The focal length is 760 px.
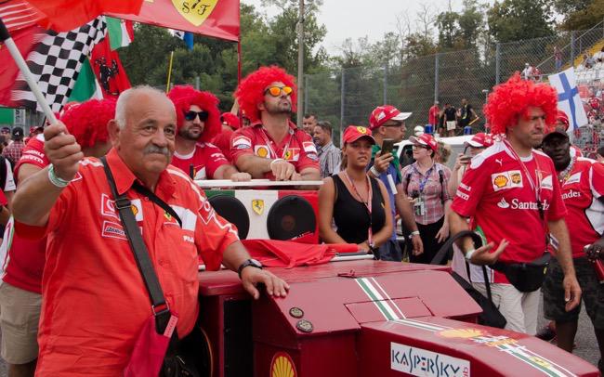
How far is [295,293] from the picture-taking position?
10.7 feet

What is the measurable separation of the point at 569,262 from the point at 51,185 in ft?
12.5

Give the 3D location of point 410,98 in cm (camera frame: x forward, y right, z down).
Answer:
(2167, 307, -255)

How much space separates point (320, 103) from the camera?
24.0 m

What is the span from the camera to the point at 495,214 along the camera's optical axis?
489 cm

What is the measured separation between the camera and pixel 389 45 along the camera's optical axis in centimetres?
5653

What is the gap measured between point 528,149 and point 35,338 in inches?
128

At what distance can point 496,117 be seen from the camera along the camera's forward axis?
17.3ft

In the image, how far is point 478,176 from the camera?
16.0 ft

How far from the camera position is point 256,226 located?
14.6 feet

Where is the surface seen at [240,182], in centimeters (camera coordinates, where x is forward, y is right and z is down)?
(451, -37, -4)

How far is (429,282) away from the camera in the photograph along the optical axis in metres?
3.58

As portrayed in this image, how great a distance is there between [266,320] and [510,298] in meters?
2.12

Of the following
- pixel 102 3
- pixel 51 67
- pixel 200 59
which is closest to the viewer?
pixel 102 3

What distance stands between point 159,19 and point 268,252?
3.82 m

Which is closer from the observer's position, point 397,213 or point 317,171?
point 317,171

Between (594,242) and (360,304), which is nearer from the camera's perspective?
(360,304)

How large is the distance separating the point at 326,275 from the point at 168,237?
80cm

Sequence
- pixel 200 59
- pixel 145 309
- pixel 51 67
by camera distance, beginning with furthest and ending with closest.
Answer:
1. pixel 200 59
2. pixel 51 67
3. pixel 145 309

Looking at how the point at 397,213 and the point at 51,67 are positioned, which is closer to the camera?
the point at 51,67

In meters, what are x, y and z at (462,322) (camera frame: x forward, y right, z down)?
(3.28, 0.69, 0.58)

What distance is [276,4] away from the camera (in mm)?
58469

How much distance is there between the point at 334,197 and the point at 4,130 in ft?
72.8
